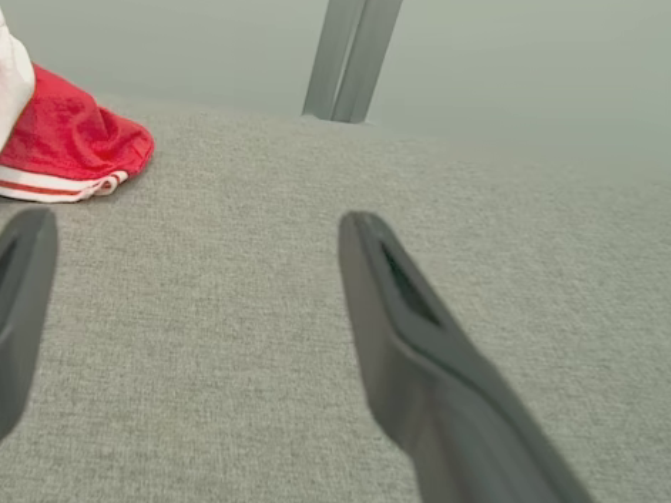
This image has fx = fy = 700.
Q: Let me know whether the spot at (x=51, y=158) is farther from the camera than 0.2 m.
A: yes
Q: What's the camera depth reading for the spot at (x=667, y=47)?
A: 0.837 m
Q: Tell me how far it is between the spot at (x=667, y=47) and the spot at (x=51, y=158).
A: 0.739 m
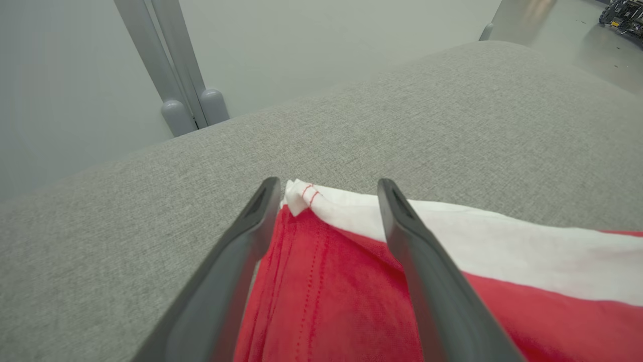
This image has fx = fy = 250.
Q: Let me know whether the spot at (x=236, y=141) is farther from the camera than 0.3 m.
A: no
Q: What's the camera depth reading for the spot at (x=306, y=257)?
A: 0.123 m
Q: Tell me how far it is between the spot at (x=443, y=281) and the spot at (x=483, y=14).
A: 1.026 m
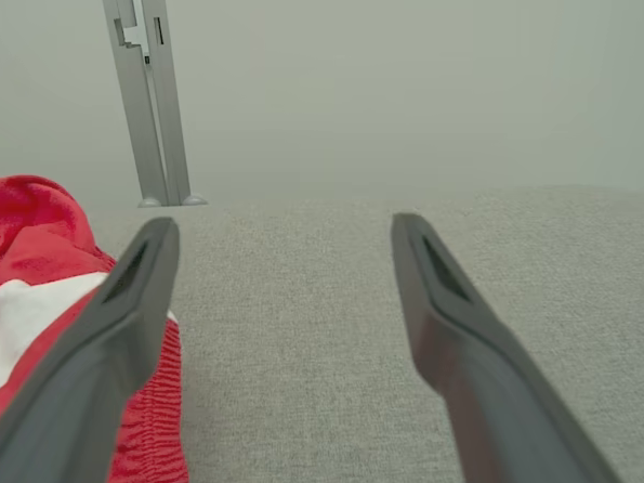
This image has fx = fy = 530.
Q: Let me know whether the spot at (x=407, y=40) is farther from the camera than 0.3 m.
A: yes
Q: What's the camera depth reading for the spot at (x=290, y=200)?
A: 0.485 m
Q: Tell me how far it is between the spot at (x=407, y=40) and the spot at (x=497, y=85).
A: 0.144 m
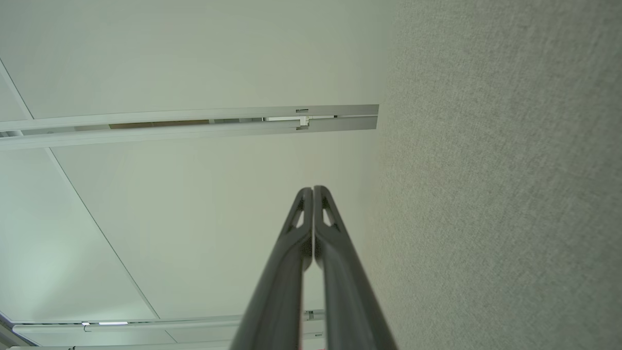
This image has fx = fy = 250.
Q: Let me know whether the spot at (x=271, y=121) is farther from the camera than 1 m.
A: no
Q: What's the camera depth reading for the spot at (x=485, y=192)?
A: 0.178 m
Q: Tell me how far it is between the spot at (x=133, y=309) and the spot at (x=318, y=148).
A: 1.189 m
